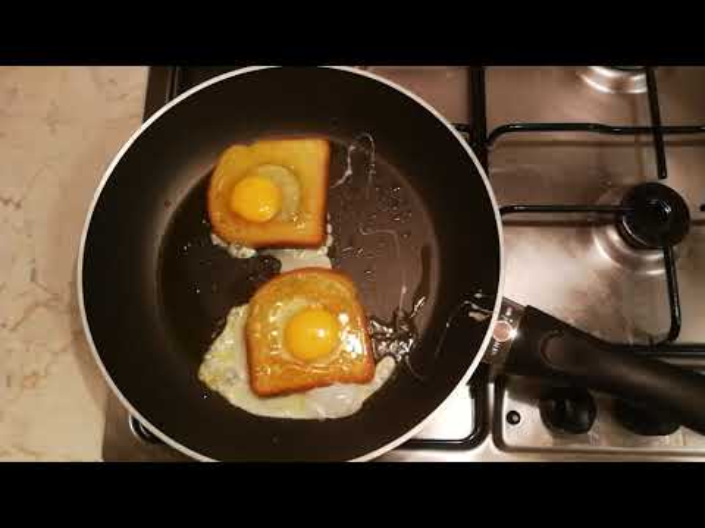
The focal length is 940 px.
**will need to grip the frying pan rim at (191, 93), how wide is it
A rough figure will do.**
28 cm

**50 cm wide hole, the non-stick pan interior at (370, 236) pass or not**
yes

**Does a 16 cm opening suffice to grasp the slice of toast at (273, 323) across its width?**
yes

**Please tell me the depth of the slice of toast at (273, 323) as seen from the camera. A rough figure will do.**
67 cm

